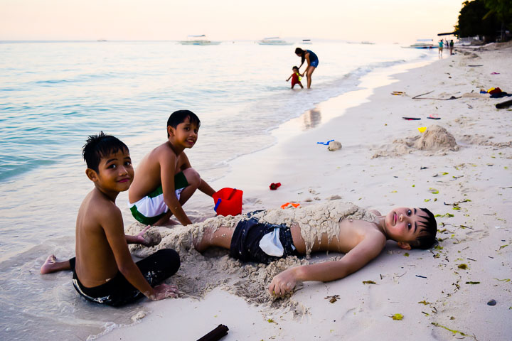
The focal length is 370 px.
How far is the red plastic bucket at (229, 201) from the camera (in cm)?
388.7
